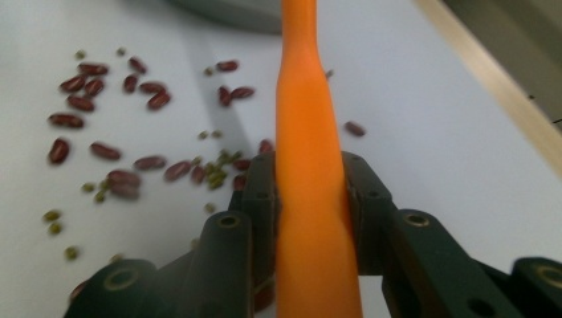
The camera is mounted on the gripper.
**Question:** How much extra depth does the spot at pixel column 514, row 191 have over the spot at pixel column 509, row 268? I need it in centimetres.
**Answer:** 3.9

**Question:** Checking: how far is the spot at pixel column 518, row 171 from my camera right now? I need it in centimetres.
**Answer:** 23.1

**Question:** Work out how far the spot at pixel column 255, row 154 is from the spot at pixel column 518, row 171. I need it in centimetres.
**Answer:** 21.6

**Question:** Estimate the distance between the camera and the spot at pixel column 309, row 278. I need it in centimetres.
**Answer:** 7.1

**Question:** Which one is farther, camera-wise: the spot at pixel column 52, row 127 or the spot at pixel column 241, row 69?
**Answer:** spot at pixel column 241, row 69

**Question:** Quick one: depth of the spot at pixel column 255, row 154? I need it in centimetres.
**Answer:** 17.8

